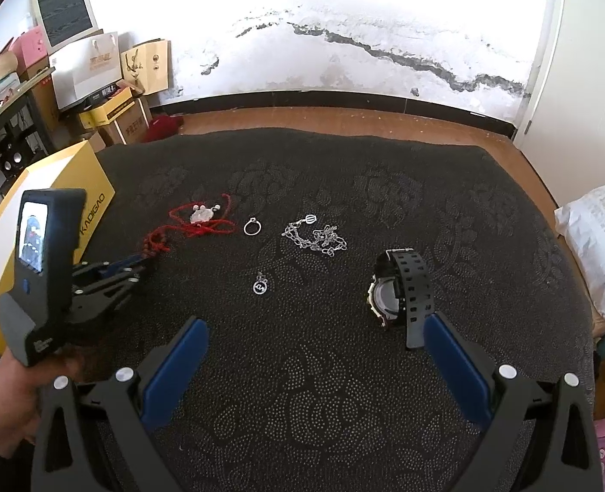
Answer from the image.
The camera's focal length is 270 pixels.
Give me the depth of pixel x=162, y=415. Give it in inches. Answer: Roughly 2.5 in.
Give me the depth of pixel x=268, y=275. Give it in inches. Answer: Roughly 9.9 in.
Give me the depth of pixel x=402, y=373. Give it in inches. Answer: Roughly 7.4 in.
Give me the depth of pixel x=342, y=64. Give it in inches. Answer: Roughly 47.0 in.
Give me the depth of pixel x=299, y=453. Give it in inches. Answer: Roughly 6.0 in.
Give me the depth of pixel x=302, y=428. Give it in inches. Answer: Roughly 6.6 in.
